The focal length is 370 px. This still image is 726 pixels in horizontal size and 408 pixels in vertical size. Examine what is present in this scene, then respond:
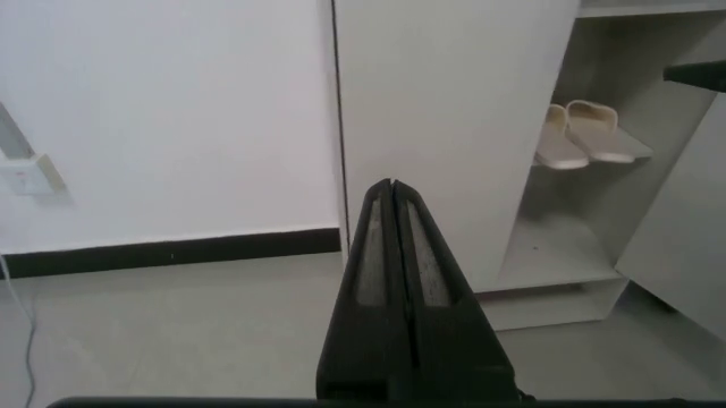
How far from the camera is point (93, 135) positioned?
0.665 meters

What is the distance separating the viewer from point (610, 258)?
673 mm

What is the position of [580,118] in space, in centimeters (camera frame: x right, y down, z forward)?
(36.8, -15.0, 61.8)

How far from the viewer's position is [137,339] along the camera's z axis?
2.364 ft

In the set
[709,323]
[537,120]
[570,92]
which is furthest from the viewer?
[570,92]

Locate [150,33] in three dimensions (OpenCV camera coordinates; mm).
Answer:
(-335, -277, 584)

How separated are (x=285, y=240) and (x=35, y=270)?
552 millimetres

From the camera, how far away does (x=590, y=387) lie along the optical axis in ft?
2.153

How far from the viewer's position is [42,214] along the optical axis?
0.744 meters

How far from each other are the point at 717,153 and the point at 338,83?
0.501m

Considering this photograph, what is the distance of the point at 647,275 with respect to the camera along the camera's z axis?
60.7 centimetres

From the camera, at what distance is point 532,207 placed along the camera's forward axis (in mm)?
774

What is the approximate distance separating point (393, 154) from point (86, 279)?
0.787m

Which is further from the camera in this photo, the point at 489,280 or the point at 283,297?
the point at 283,297

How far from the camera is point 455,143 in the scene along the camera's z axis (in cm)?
44.1

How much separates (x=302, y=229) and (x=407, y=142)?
1.482 ft

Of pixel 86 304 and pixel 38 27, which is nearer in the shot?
pixel 38 27

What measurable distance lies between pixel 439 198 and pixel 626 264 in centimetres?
39.8

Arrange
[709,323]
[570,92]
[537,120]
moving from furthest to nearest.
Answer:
[570,92]
[709,323]
[537,120]

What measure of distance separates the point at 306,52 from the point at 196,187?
1.142 ft

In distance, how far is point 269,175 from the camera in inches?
29.31

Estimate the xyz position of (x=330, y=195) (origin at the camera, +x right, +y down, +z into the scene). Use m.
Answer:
(-0.065, -0.025, 0.783)
